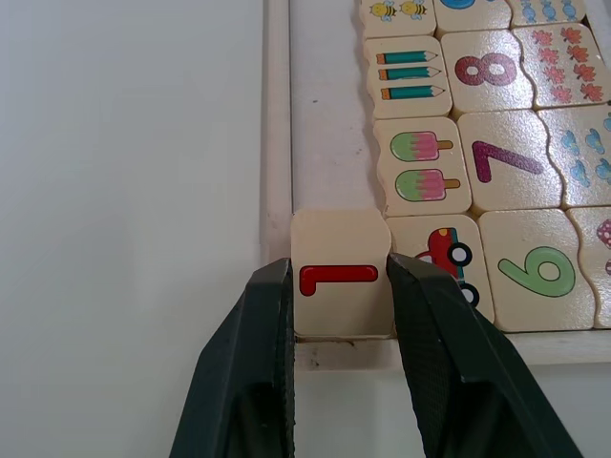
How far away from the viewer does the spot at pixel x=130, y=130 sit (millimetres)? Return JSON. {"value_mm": 134}
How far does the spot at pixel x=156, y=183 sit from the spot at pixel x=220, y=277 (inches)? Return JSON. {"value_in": 1.6}
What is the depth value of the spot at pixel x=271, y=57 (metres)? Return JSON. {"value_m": 0.140}
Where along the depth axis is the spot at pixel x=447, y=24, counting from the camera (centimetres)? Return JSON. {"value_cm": 13.7}
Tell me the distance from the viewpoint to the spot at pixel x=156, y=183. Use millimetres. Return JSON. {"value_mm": 126}
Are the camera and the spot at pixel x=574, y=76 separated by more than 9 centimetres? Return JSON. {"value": true}
